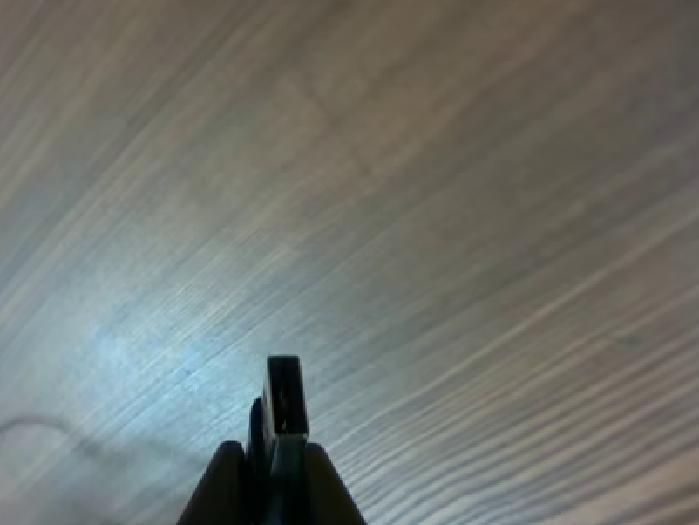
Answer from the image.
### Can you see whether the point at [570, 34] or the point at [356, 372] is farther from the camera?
the point at [356, 372]

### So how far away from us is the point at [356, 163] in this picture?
approximately 14 in

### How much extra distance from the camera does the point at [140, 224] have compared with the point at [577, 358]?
approximately 3 in

